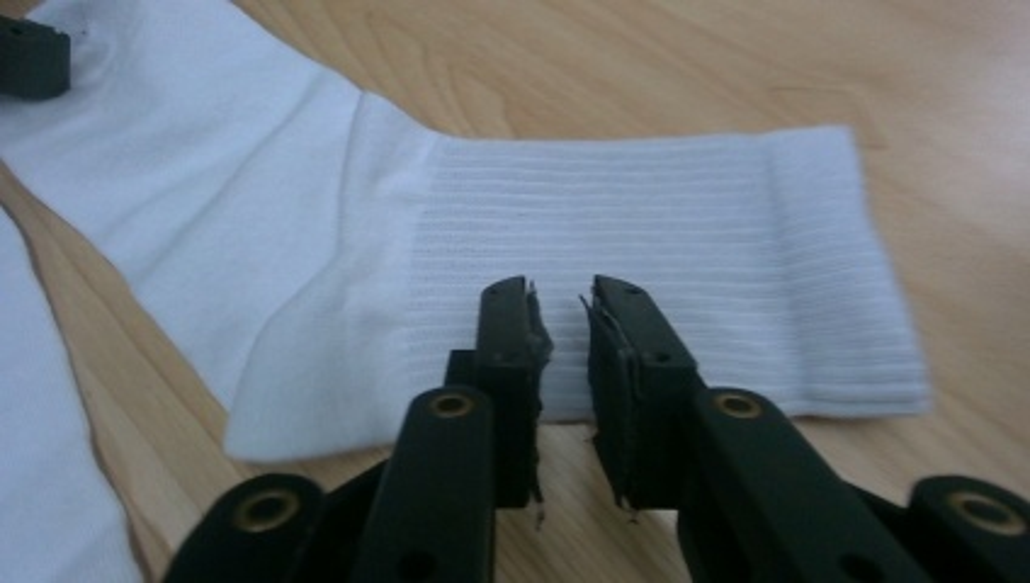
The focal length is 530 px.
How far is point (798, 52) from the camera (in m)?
0.150
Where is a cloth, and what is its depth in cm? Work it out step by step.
Pixel: (304, 224)
Edge pixels: (78, 230), (873, 230)
Size in pixels = 873 - 78 = 795 px
Actual size ≈ 20.9 cm
Distance = focal length * actual size / size in pixels = 530 * 20.9 / 795 = 13.9 cm
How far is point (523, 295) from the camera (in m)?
0.092
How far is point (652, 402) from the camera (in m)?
0.072
